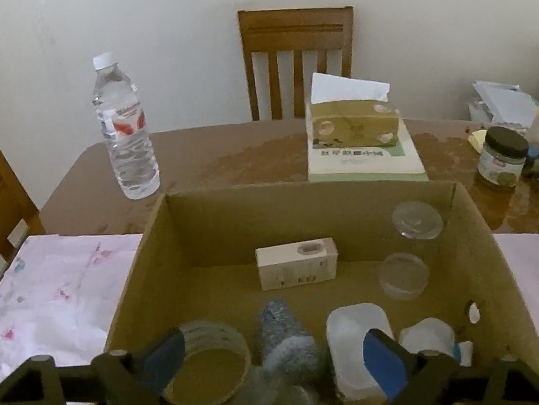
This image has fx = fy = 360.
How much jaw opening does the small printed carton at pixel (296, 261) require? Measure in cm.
Roughly 4.5 cm.
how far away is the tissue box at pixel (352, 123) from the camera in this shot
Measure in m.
Roughly 0.485 m.
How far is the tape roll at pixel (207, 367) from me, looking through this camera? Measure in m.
Roughly 0.308 m.
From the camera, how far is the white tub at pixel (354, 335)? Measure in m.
Roughly 0.235 m.
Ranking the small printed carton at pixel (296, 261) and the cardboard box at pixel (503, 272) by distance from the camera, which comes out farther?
The small printed carton.
